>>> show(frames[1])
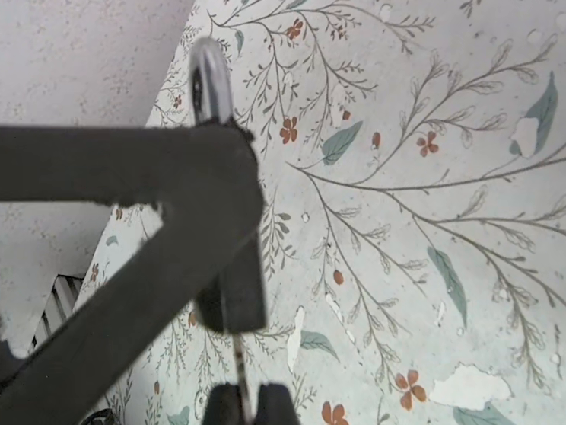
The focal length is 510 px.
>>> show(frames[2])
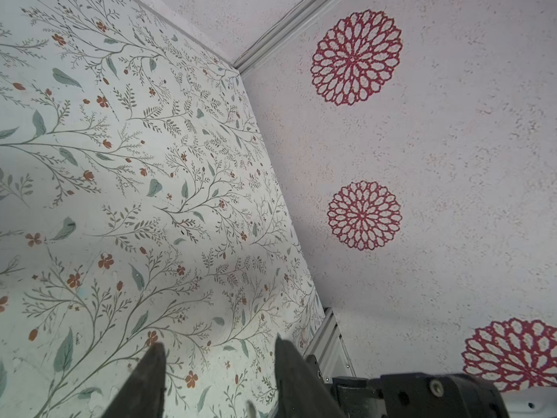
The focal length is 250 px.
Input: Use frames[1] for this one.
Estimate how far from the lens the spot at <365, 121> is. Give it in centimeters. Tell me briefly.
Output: 28.8cm.
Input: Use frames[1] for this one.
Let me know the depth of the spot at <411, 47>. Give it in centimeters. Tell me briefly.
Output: About 27.3cm.
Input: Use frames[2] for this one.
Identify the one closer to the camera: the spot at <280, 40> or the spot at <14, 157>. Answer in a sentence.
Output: The spot at <14, 157> is closer to the camera.
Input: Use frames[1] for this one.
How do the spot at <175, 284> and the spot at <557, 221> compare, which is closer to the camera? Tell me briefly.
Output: The spot at <175, 284>, by the look of it.
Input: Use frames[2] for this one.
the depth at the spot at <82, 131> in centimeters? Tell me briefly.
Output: Looks like 25.9cm.
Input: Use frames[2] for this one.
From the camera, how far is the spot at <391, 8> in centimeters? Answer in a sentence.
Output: It's roughly 64.9cm from the lens.
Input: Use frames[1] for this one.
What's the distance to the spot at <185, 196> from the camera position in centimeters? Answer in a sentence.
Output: The spot at <185, 196> sits about 7.8cm away.
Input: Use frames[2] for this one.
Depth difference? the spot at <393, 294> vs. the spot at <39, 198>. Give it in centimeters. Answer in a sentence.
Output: The gap is 51.6cm.
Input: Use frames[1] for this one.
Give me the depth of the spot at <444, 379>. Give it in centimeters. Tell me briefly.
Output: Close to 22.6cm.
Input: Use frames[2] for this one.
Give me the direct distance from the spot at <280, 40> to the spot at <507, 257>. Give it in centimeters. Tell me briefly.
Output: Somewhere around 71.8cm.
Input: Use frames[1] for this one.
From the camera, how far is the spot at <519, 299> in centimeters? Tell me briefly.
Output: Somewhere near 21.0cm.
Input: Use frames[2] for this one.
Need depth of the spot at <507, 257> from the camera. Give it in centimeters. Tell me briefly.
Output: Roughly 62.3cm.
